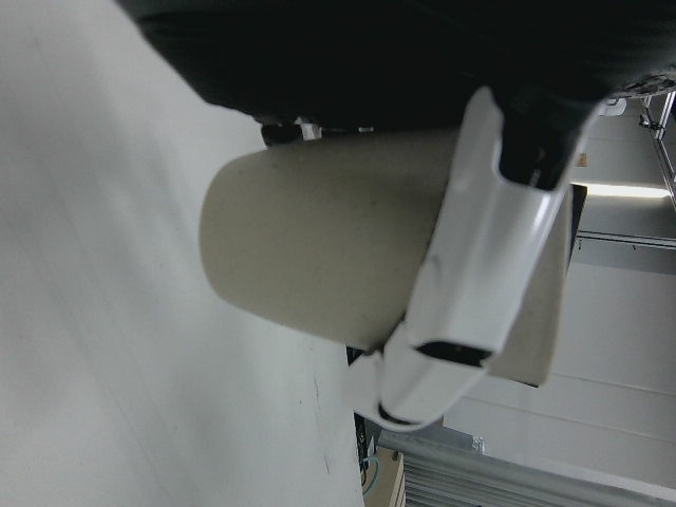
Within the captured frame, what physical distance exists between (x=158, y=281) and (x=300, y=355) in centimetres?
31.1

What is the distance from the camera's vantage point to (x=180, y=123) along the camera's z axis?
1.174ft

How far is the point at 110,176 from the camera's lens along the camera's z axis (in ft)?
1.00

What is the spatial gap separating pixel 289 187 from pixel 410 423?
0.216 feet

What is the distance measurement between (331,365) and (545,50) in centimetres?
72.8

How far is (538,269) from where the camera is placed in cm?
10.3

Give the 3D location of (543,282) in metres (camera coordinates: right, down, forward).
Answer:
(0.043, 0.007, 0.104)

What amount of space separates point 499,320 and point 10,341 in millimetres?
264

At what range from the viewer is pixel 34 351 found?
0.885 feet

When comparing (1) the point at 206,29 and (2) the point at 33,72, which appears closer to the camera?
(1) the point at 206,29

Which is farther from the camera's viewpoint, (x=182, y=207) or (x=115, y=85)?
(x=182, y=207)

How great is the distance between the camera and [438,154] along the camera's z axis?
11.4 centimetres

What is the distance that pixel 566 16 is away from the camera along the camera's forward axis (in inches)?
2.58

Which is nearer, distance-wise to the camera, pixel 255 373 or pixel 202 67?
pixel 202 67

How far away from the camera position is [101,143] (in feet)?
0.97

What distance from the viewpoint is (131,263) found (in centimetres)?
33.0

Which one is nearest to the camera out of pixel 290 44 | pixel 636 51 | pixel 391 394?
pixel 636 51

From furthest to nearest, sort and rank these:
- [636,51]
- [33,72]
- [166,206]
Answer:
[166,206], [33,72], [636,51]

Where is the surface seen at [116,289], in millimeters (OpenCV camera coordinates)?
(-147, 25, 321)

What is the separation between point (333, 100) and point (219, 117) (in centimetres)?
32.5

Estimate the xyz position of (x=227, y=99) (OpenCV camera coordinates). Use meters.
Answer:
(-0.025, -0.034, 0.108)

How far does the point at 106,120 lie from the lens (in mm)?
295

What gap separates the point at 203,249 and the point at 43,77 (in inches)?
7.19
